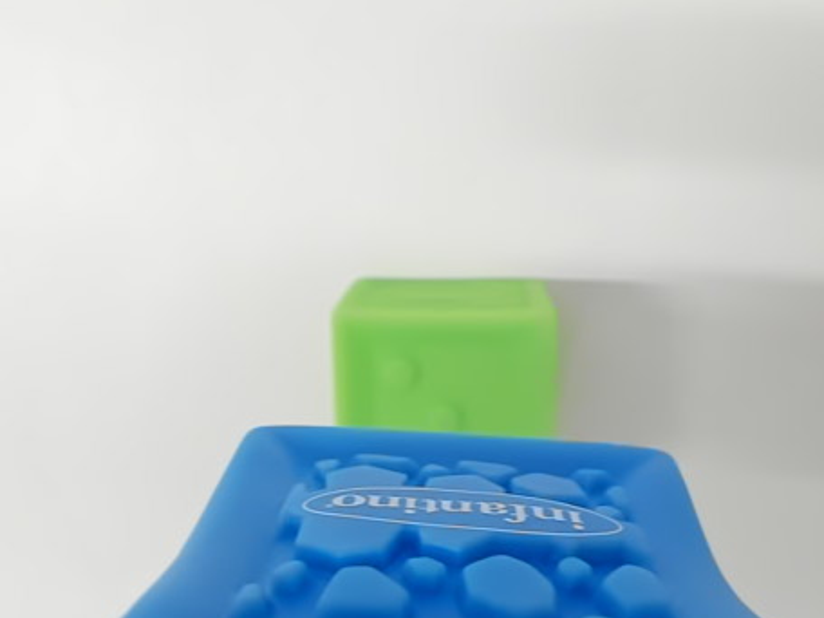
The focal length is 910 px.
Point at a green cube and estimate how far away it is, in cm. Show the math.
Location: (434, 353)
Edges: (335, 358), (555, 358)
Apparent size = 555 - 335 = 220 px
True size ~ 5.2 cm
Distance = focal length * true size / apparent size = 910 * 5.2 / 220 = 21.5 cm
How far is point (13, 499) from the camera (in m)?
0.280
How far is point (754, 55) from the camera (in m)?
0.245
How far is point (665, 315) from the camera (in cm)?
26.4
